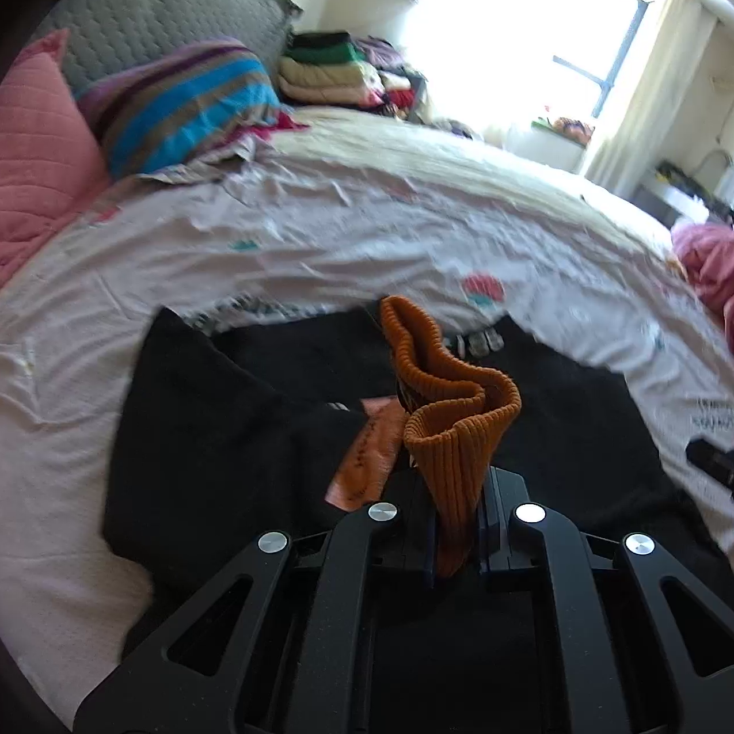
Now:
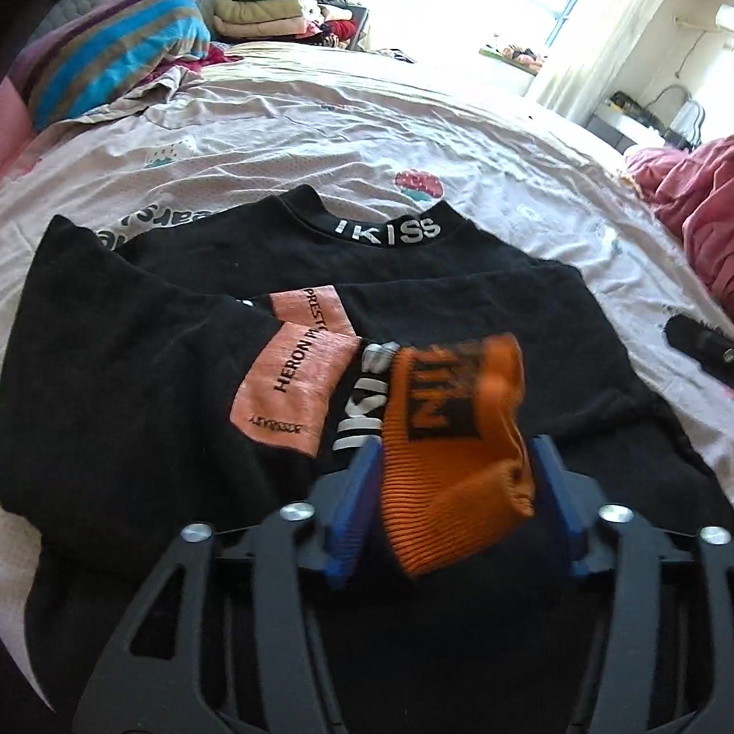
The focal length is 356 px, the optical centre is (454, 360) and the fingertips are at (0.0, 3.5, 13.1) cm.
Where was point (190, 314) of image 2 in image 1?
[295, 416]
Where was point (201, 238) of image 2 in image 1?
[296, 340]
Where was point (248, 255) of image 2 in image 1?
[340, 362]
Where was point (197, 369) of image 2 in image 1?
[300, 455]
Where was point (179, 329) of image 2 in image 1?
[286, 428]
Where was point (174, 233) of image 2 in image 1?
[270, 331]
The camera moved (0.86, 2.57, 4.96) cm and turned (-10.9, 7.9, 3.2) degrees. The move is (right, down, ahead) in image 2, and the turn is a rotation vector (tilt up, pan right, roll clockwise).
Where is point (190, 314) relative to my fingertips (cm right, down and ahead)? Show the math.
Same point in image 1: (295, 416)
Lens distortion: too large to triangulate
Estimated depth ~ 13.6 cm
Right of the camera ~ -12.8 cm
Down from the camera ~ -2.2 cm
Offset = (right, down, depth) - fingertips = (-12.8, -2.2, 13.6) - (0.0, 3.5, 13.1) = (-12.8, -5.7, 0.5) cm
Between the fingers? no
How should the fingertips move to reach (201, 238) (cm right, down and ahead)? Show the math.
Same point in image 1: (296, 340)
Lens distortion: too large to triangulate
Estimated depth ~ 17.8 cm
Right of the camera ~ -16.5 cm
Down from the camera ~ -8.0 cm
Offset = (right, down, depth) - fingertips = (-16.5, -8.0, 17.8) - (0.0, 3.5, 13.1) = (-16.5, -11.5, 4.7) cm
Between the fingers? no
